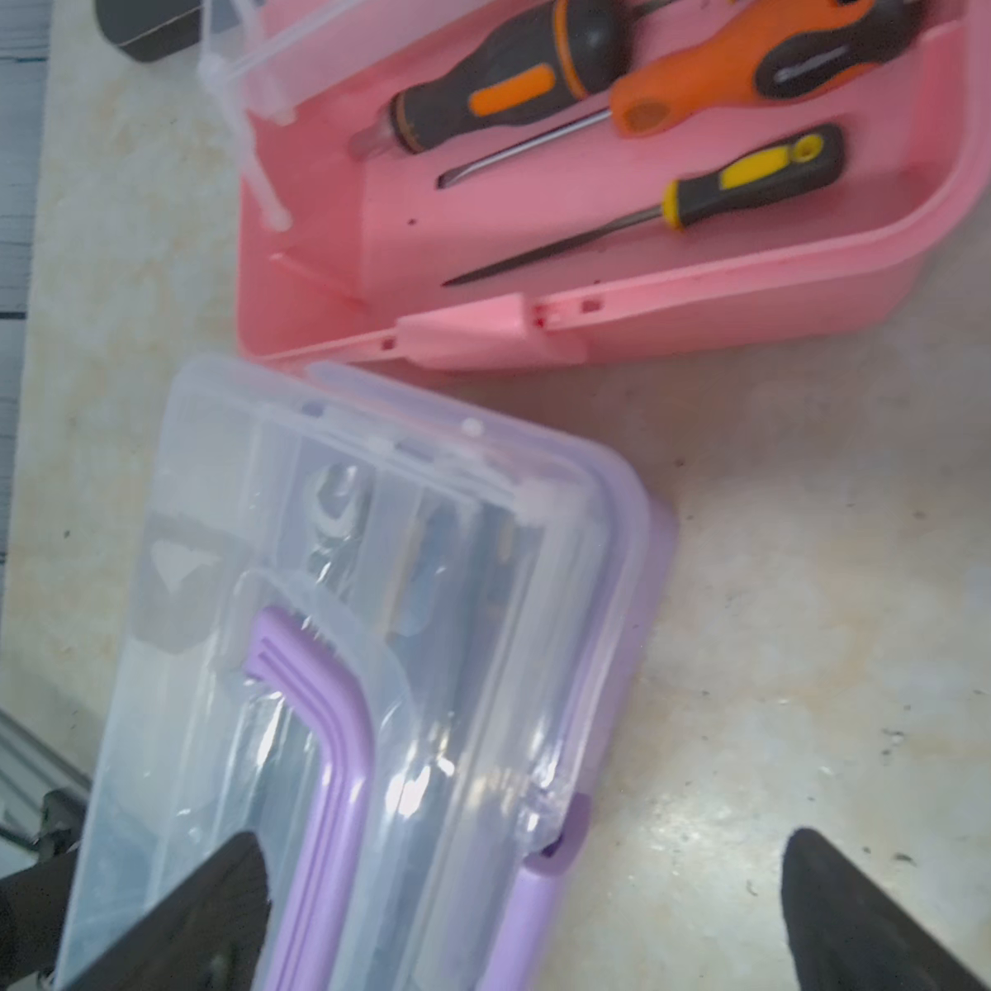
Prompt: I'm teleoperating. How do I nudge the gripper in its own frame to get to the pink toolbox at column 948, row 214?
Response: 9.0 cm to the right, 8.8 cm up, 7.3 cm forward

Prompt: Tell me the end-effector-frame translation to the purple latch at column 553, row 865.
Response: 0.6 cm to the right, 6.0 cm down, 3.2 cm forward

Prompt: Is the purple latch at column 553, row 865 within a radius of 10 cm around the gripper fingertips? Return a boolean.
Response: True

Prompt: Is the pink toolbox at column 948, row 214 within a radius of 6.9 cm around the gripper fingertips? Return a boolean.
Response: False

